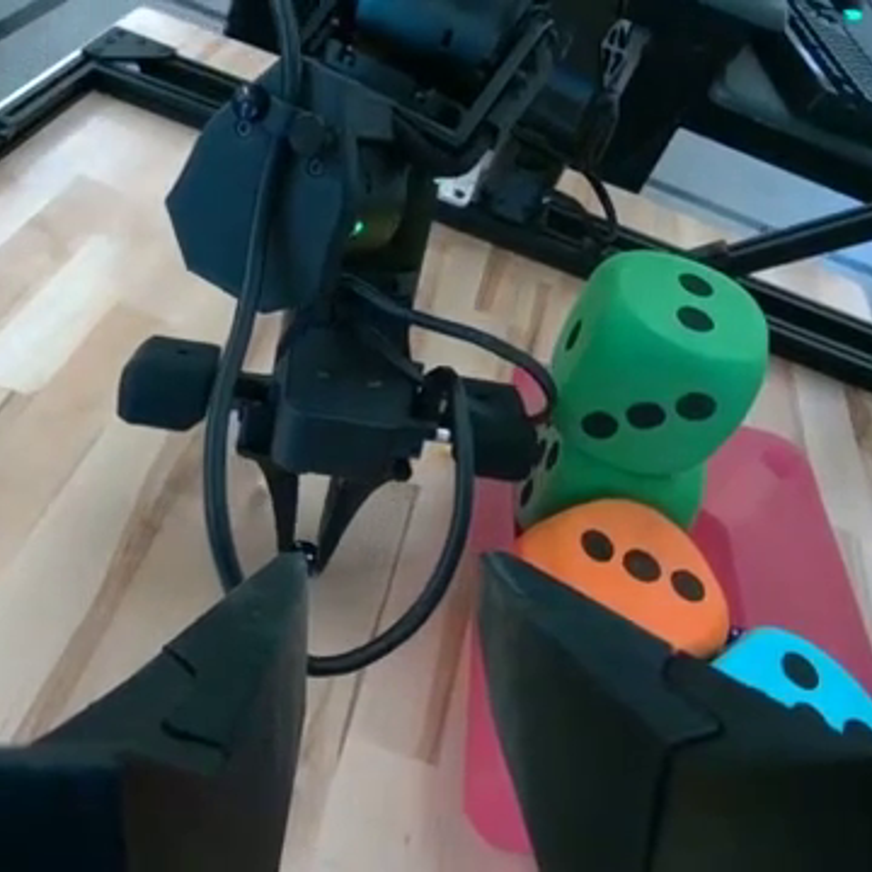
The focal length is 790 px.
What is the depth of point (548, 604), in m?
0.086
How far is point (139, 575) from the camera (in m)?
0.383
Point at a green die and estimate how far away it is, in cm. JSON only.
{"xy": [662, 342], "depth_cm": 32.4}
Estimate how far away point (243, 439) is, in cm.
35.1
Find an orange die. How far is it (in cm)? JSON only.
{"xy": [606, 546], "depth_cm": 35.5}
